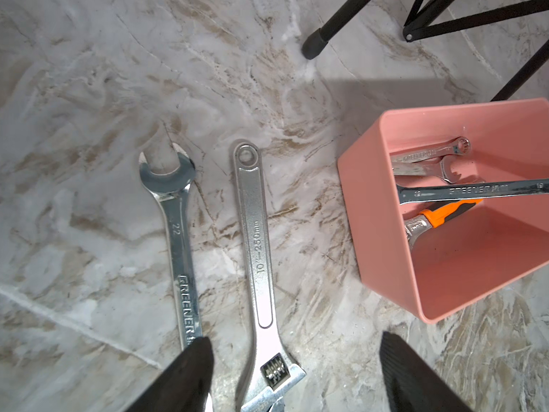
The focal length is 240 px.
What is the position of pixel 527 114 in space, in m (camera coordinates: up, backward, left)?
(0.095, -0.242, -0.280)

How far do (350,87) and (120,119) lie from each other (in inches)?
8.90

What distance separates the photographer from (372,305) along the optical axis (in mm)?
250

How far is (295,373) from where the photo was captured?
0.693 ft

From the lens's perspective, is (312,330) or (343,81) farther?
(343,81)

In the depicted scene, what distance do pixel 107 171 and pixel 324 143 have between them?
7.58 inches

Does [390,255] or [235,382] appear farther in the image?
[235,382]

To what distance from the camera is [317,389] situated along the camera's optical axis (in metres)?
0.227

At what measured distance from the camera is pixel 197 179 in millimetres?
218

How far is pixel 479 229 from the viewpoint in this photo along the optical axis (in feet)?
0.956

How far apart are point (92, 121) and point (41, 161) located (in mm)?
43

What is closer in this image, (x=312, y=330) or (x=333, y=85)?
(x=312, y=330)

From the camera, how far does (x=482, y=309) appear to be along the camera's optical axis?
11.41 inches

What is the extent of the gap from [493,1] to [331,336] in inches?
21.10

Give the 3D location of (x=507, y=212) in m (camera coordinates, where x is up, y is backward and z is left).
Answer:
(-0.007, -0.270, -0.289)

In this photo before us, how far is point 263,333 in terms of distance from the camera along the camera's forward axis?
210 mm

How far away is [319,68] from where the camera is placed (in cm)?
26.0

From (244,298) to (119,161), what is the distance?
147 mm

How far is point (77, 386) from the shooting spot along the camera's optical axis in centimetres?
18.5

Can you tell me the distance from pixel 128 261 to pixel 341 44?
294 millimetres

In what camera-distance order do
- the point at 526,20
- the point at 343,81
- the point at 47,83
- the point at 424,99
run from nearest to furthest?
1. the point at 47,83
2. the point at 343,81
3. the point at 424,99
4. the point at 526,20

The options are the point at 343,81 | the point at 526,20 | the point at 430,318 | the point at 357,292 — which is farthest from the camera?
the point at 526,20

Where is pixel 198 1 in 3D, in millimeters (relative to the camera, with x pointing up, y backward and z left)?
(176, -233, 68)
